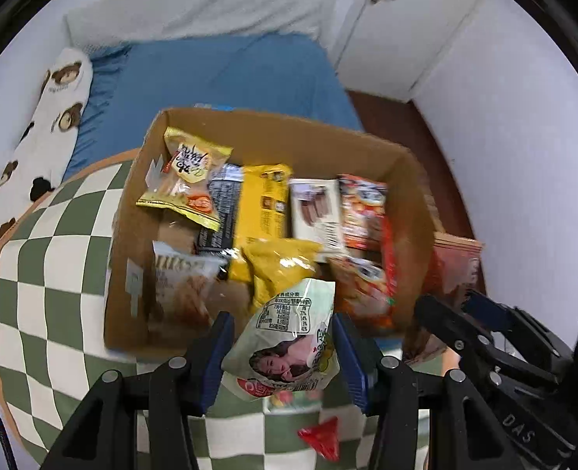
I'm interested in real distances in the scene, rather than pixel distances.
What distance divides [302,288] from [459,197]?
1.966 m

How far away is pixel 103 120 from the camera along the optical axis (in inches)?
25.80

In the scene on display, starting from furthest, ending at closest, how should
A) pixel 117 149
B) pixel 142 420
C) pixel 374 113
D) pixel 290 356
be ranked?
pixel 374 113, pixel 117 149, pixel 142 420, pixel 290 356

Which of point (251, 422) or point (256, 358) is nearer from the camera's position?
point (256, 358)

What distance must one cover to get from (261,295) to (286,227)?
0.302ft

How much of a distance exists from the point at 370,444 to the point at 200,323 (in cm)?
32.8

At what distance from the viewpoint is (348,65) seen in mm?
1410

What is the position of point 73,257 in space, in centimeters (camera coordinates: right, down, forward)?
(-26.7, 2.2, 20.8)

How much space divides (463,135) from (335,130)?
1764 millimetres

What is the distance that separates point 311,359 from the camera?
0.095 metres

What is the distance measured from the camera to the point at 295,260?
23.7cm

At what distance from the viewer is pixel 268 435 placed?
0.229m

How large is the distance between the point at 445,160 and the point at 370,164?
179.0 centimetres

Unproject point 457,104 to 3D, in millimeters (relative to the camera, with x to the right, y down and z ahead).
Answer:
(1278, -1013, 1290)

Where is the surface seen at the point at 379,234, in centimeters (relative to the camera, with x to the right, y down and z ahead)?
(12.6, -0.2, 31.9)

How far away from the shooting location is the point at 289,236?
0.290 meters

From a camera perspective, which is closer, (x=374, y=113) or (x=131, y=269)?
(x=131, y=269)

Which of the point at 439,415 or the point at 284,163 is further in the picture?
the point at 284,163

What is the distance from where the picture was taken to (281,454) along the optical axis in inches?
8.90

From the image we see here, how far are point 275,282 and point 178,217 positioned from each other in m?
0.142

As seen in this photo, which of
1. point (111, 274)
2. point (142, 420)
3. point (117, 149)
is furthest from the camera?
point (117, 149)

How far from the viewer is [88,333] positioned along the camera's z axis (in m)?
0.189

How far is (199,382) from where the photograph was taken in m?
0.064
